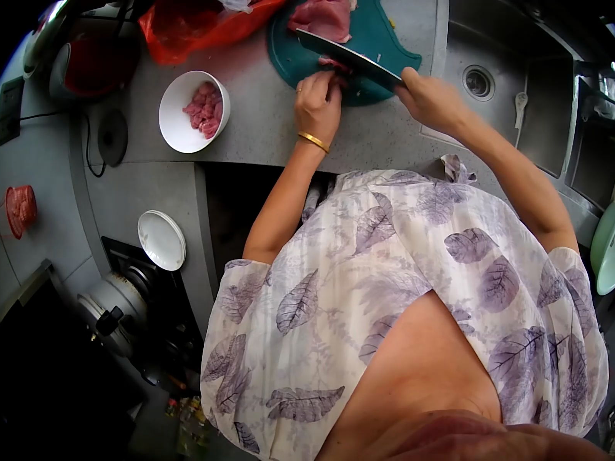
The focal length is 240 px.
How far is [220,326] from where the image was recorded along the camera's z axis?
20.7cm

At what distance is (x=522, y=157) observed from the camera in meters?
0.194

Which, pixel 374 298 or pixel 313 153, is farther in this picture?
pixel 313 153

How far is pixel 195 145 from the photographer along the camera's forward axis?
0.403 metres

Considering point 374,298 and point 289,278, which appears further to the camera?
point 289,278

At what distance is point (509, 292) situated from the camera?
12.4cm

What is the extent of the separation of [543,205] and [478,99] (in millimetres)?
463

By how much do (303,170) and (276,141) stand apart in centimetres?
12.3

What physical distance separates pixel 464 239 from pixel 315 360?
6.17 inches

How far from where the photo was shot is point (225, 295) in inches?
9.33

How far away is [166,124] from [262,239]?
0.304m

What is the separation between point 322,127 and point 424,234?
0.742 ft

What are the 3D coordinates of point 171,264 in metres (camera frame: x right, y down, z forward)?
(-0.379, 0.086, 0.577)

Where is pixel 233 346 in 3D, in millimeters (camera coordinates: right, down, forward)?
(-67, 101, 184)

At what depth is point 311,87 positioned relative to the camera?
302 mm

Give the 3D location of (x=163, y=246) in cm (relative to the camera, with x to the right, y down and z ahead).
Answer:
(-40.7, 3.8, 57.9)

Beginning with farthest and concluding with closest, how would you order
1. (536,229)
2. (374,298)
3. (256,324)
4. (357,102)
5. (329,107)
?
(357,102), (329,107), (536,229), (256,324), (374,298)

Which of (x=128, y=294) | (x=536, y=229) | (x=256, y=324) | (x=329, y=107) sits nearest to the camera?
(x=256, y=324)

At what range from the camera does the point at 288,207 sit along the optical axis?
0.352 meters

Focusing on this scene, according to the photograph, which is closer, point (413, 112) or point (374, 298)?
point (374, 298)

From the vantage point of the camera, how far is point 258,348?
166 mm

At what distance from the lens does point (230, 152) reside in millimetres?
450

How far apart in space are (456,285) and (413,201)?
96mm
